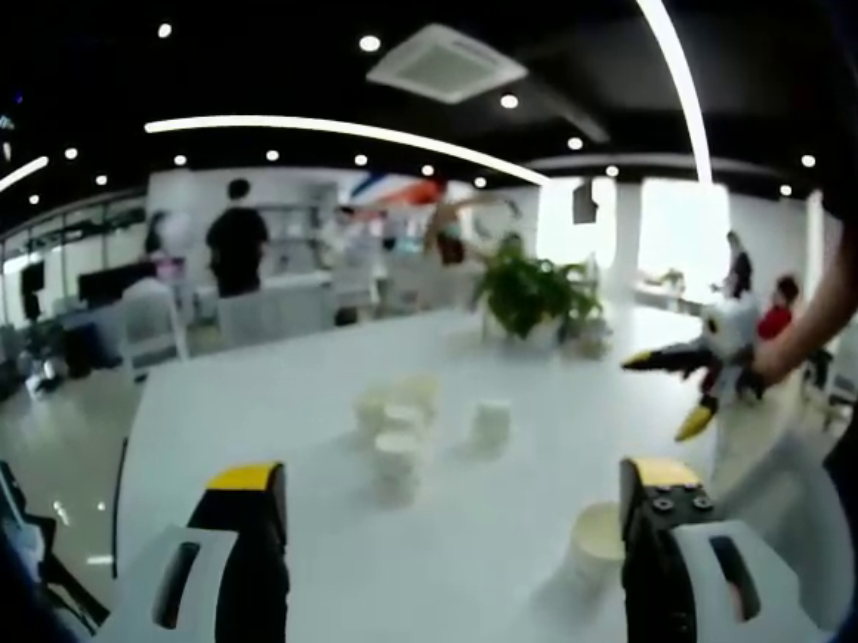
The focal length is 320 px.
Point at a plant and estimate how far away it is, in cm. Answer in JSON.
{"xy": [528, 291], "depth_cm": 81.2}
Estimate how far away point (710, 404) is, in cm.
25.3
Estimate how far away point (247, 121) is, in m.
2.29
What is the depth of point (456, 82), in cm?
200.5
